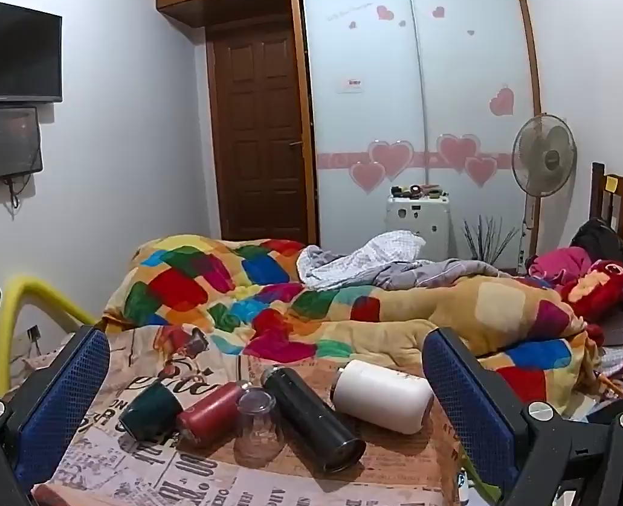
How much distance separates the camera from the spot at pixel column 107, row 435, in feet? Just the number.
1.6
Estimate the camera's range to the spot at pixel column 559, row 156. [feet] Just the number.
5.1
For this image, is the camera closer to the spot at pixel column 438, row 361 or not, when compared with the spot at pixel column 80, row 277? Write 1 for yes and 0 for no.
1
